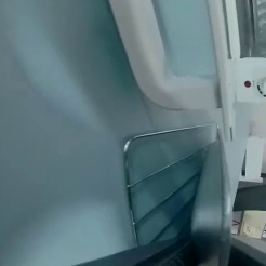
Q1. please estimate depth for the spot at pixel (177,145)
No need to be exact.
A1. Close to 17 cm.

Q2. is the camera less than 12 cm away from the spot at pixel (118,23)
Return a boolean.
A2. True

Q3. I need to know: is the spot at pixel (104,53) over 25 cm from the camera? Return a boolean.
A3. False

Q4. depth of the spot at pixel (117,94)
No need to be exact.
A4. 11 cm, roughly.

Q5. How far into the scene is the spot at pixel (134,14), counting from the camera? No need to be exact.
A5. It's about 8 cm away.

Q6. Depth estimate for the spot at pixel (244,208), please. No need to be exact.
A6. Roughly 96 cm from the viewpoint.

